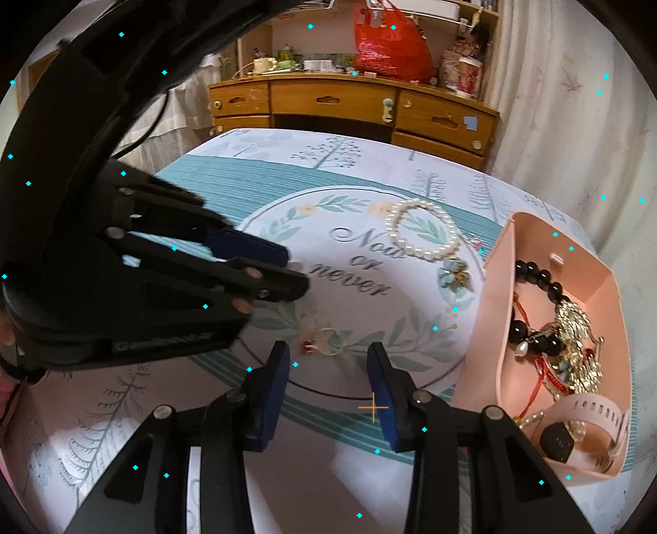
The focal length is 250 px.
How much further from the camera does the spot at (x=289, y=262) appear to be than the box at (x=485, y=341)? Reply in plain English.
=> The spot at (x=289, y=262) is farther by 6.7 cm.
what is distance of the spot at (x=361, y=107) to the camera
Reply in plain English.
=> Roughly 72.9 cm from the viewpoint.
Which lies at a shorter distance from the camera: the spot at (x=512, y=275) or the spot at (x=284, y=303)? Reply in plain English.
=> The closer one is the spot at (x=512, y=275).
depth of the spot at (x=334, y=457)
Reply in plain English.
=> 9.8 cm or so.
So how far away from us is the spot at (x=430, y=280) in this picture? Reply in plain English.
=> Approximately 16.8 cm.
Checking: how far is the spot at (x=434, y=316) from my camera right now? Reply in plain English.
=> The camera is 14.9 cm from the spot at (x=434, y=316).
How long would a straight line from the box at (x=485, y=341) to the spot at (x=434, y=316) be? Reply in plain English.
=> Just about 4.4 cm.
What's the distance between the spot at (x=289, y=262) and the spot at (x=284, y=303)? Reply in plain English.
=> Around 3.4 cm, point to point.
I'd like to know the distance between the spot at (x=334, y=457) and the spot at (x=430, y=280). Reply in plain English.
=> About 12.9 cm, straight-line.
